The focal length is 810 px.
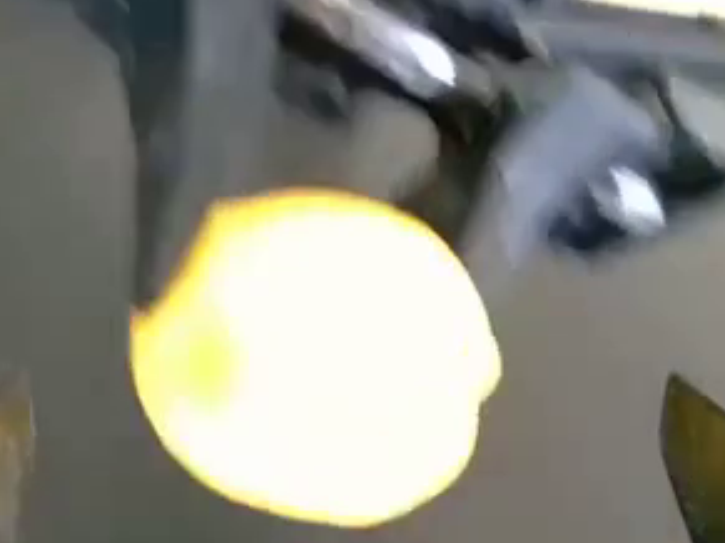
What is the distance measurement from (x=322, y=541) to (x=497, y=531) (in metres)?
0.07

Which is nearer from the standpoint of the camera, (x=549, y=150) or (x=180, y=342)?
(x=180, y=342)

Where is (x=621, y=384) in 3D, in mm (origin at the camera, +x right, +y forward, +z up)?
(128, 412, -57)

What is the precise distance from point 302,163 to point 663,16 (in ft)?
1.29

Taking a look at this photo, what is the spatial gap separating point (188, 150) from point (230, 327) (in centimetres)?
3.3

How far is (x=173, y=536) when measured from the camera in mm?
305

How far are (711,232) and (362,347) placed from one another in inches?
17.51

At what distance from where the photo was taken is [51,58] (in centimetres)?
50.3

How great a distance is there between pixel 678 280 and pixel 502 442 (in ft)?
0.58

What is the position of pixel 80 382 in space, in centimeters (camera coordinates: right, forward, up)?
(-12.2, 34.2, -4.8)

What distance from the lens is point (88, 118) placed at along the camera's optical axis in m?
0.47

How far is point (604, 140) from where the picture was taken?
0.592ft

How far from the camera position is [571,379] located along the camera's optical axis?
0.41 metres

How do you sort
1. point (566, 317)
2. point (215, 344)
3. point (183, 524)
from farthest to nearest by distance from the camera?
1. point (566, 317)
2. point (183, 524)
3. point (215, 344)

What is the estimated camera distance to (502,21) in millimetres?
187

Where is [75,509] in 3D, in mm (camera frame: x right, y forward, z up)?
(-111, 303, -92)

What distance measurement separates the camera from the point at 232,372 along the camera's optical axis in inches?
5.06

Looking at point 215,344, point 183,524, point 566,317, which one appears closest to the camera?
point 215,344

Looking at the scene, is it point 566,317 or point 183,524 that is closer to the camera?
point 183,524

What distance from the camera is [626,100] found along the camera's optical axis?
7.25 inches

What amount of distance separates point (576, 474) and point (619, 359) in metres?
0.08

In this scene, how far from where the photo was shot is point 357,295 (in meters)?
0.14
